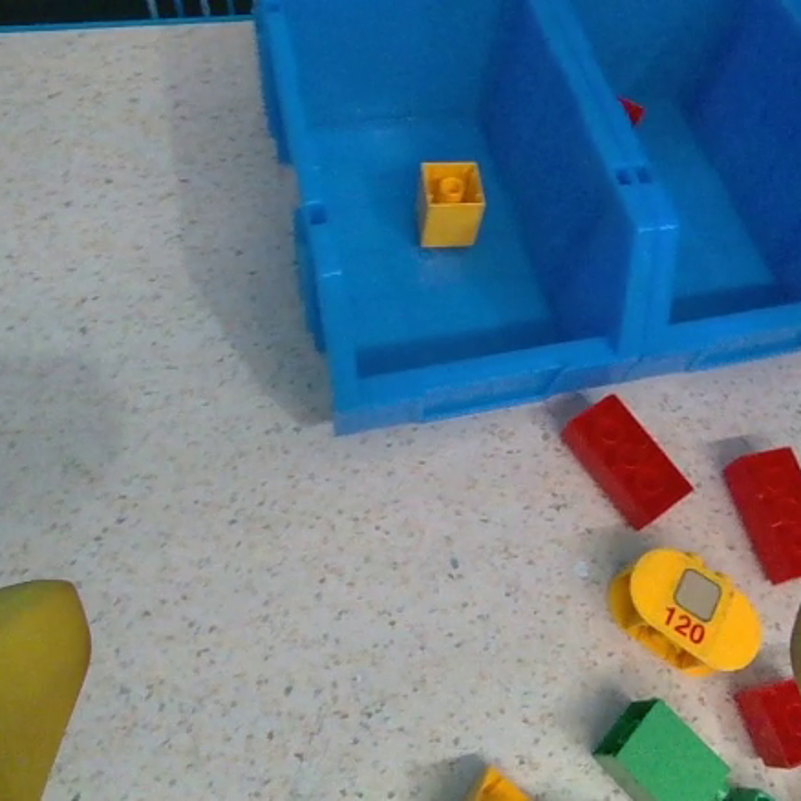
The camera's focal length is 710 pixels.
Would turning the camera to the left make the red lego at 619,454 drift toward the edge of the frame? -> yes
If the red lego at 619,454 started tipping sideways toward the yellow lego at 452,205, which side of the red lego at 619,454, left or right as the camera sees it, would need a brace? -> left
